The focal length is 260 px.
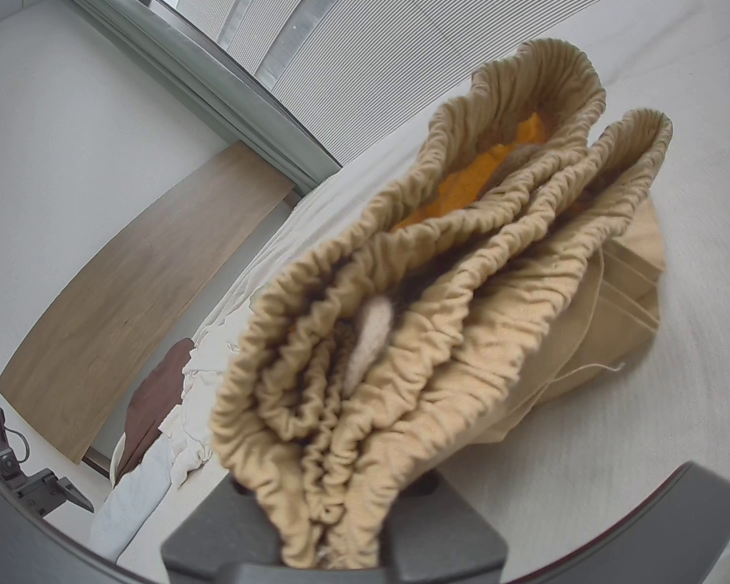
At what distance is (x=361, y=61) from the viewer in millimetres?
773

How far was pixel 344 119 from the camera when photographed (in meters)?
0.98

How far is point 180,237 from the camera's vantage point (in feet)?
2.71

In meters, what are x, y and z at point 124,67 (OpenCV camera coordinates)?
(-1.229, -1.158, 0.683)

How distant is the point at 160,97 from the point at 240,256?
3.264ft

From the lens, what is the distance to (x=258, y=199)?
107.7 cm

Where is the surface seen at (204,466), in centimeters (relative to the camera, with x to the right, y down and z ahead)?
(-16.9, 19.9, 22.5)

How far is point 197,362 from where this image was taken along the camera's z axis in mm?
317

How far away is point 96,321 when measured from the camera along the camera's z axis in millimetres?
581

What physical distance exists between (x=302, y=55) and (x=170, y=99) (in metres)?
0.76

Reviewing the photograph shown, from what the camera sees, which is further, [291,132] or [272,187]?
[272,187]

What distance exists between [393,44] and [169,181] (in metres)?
1.09

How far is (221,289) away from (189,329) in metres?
0.20

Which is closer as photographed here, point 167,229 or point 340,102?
point 167,229

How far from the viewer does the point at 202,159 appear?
3.276 feet

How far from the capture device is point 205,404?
0.885 ft

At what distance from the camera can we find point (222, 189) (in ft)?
3.19

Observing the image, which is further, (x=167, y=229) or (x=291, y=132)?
(x=291, y=132)

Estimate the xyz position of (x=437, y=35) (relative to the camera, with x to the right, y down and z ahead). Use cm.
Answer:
(28.4, -86.4, 63.0)

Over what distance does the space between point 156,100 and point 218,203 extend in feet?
2.38

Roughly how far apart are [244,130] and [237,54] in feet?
1.33
